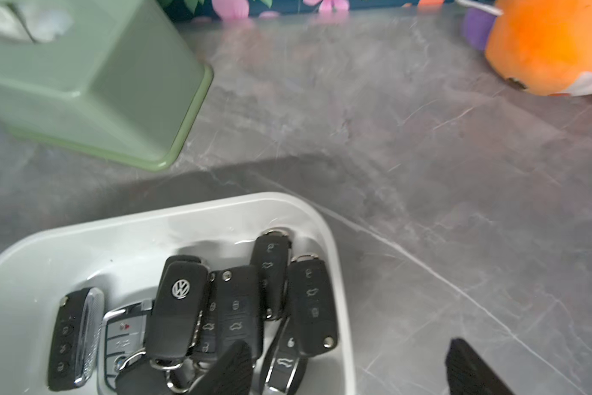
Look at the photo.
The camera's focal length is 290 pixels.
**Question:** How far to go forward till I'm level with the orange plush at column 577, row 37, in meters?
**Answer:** 0.196 meters

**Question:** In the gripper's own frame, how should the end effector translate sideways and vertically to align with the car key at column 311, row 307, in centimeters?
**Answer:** 2.1 centimeters to the left and 7.8 centimeters down

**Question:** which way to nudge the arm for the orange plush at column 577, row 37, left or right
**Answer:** Right

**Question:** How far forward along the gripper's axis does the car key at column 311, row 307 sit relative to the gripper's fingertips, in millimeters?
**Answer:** 91 millimeters

